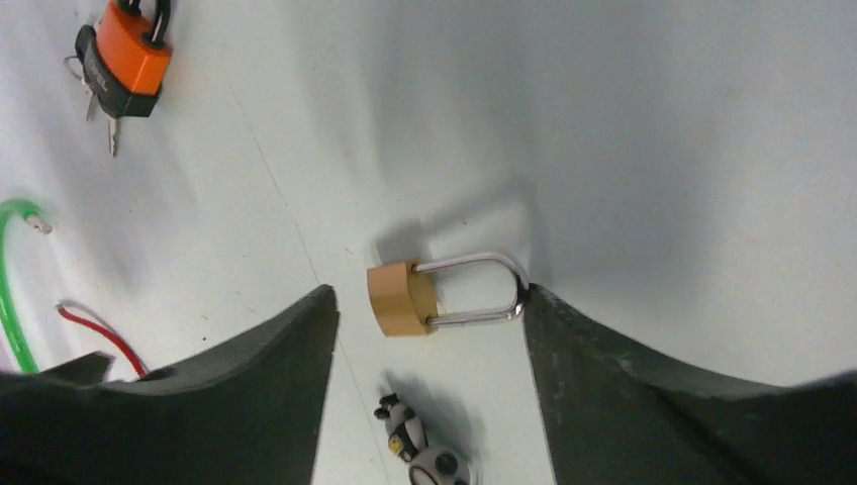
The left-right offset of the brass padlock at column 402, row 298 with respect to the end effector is 11 mm to the left.
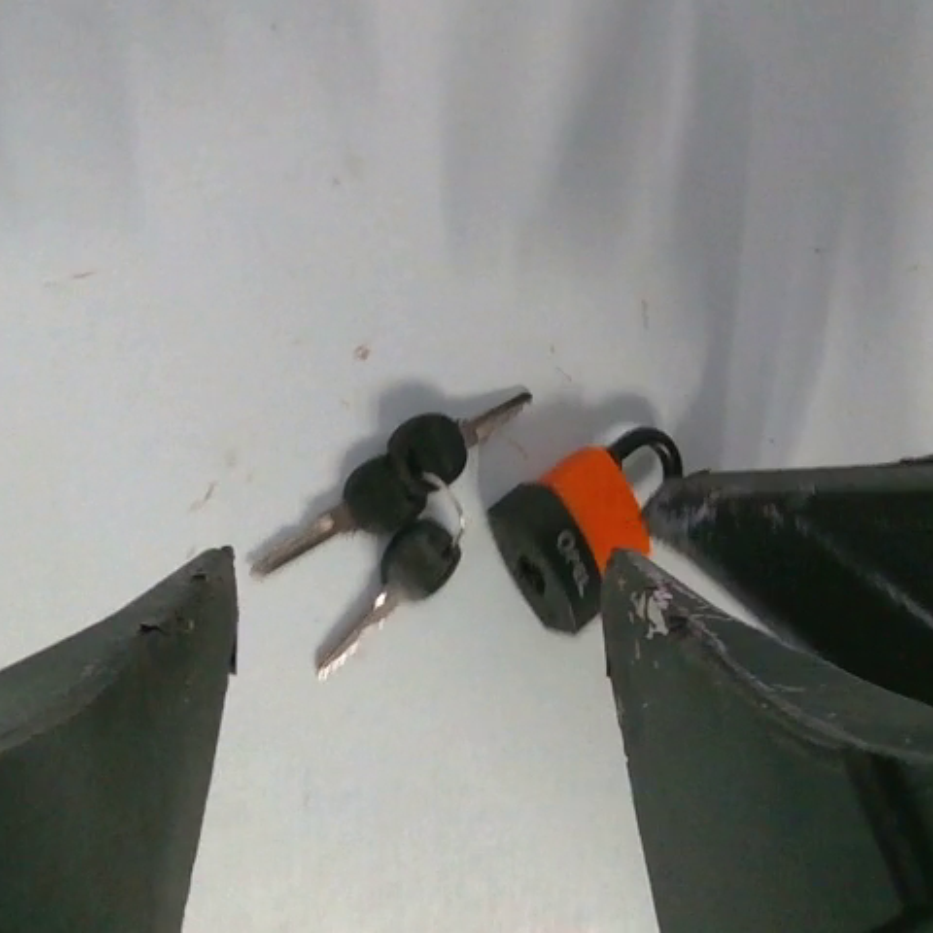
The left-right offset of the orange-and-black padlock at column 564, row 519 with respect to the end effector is 41 mm to the right.
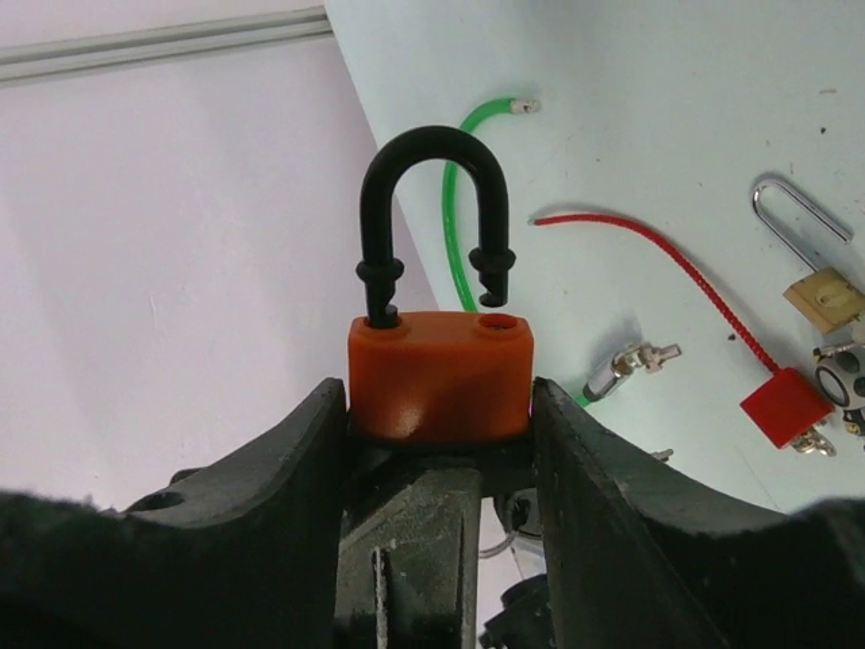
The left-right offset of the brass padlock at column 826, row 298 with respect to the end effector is 173 mm to the right.
